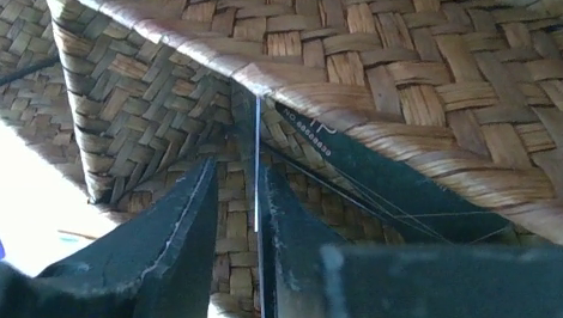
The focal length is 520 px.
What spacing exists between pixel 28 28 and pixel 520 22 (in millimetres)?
228

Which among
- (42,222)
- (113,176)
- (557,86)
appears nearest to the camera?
(557,86)

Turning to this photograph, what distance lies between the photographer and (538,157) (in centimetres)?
9.0

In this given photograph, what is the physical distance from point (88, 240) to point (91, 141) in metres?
0.333

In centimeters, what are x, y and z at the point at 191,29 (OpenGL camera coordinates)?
(-2.1, 3.0, -11.7)

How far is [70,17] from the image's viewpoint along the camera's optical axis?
0.489 feet

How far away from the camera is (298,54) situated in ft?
0.366

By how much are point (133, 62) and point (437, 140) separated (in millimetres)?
123

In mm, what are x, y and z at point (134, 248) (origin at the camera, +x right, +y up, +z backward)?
(-24, -15, -86)

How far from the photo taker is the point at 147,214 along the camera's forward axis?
4.07 inches

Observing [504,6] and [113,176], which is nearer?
[504,6]

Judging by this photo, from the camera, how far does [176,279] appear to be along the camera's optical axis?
8.9 cm

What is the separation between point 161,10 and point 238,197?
0.335ft

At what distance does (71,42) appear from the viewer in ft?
0.501

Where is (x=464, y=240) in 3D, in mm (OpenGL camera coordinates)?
(61, -27, -177)

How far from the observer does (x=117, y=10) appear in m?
0.122

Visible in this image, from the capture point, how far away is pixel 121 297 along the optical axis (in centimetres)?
5.5

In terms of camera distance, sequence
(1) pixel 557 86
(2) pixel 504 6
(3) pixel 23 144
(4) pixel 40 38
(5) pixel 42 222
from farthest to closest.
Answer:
(5) pixel 42 222, (4) pixel 40 38, (3) pixel 23 144, (2) pixel 504 6, (1) pixel 557 86

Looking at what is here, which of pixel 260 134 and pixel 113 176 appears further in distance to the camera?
pixel 260 134

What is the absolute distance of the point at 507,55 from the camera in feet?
0.388

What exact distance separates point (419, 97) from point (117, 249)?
2.48 inches

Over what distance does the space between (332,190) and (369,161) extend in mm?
37
